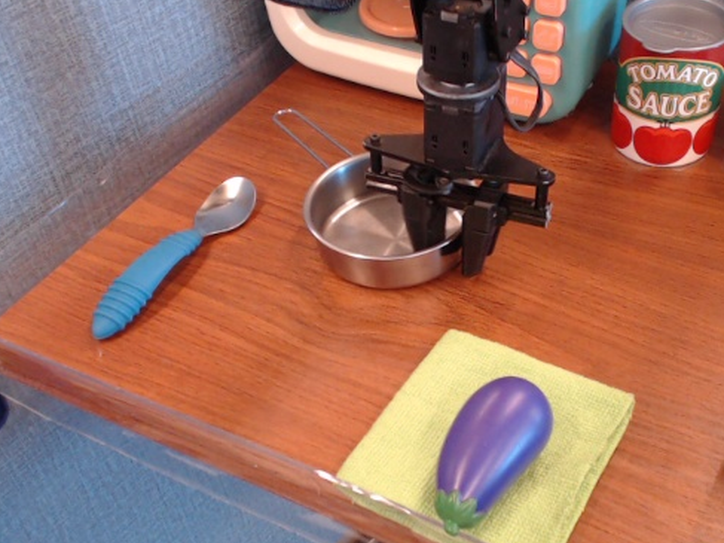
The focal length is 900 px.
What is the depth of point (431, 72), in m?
0.432
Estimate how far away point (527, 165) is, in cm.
46.3
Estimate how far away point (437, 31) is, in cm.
41.8
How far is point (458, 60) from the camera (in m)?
0.422
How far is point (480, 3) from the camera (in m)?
0.421
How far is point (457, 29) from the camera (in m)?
0.413
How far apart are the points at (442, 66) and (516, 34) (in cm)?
4.1
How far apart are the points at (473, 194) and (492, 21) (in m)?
0.097
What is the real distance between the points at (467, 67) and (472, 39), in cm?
1.4
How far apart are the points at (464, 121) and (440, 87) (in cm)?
2.1
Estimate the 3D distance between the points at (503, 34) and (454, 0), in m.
0.029
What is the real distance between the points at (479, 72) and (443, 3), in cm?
3.5
